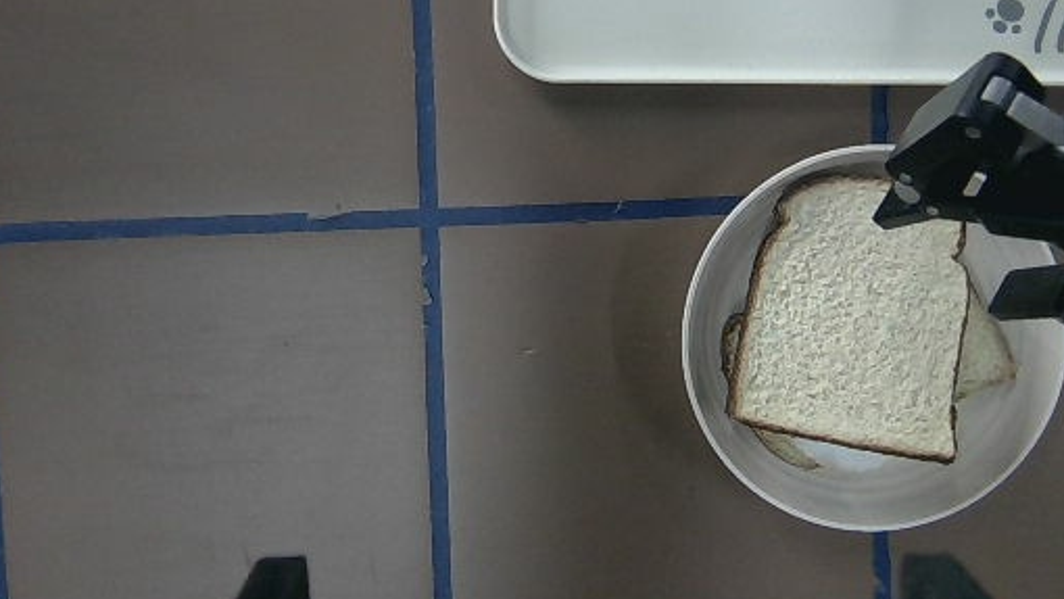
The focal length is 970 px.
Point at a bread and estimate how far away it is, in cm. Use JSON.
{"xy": [852, 328], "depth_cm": 48.0}
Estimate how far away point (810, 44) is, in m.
0.504
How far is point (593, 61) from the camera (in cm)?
50.2
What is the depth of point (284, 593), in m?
0.134
